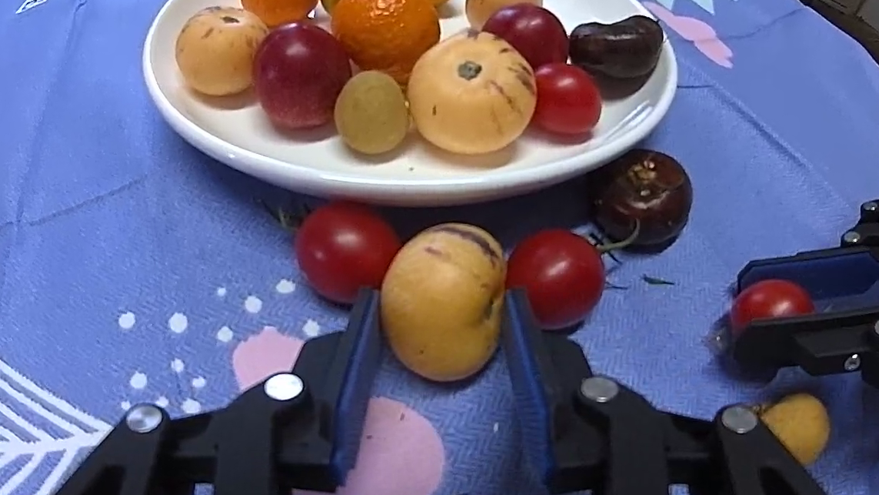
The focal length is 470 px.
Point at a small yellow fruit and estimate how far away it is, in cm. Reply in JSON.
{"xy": [441, 295], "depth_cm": 10.9}
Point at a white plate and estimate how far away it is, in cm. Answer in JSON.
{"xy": [459, 180], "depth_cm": 12.9}
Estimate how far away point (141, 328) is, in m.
0.123
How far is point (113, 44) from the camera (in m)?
0.233
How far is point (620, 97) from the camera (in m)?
0.204
